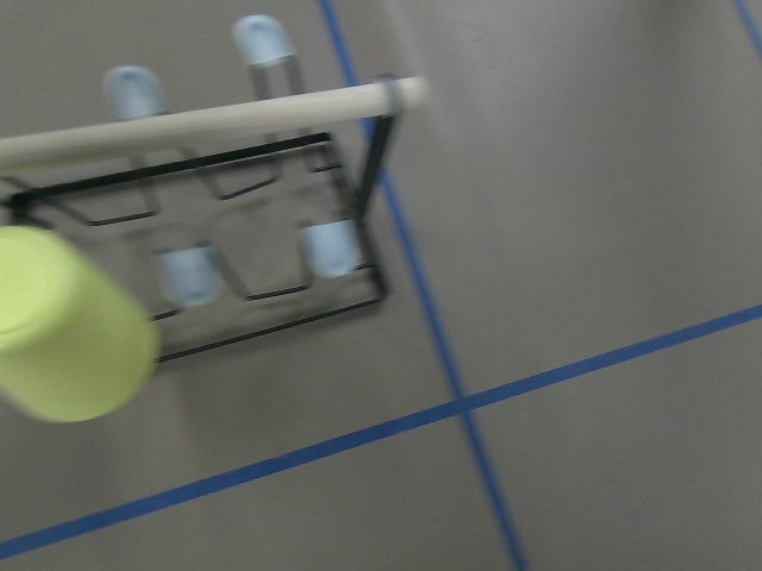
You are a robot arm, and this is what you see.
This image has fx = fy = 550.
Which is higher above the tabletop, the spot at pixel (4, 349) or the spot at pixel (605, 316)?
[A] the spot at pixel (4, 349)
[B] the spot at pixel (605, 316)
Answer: A
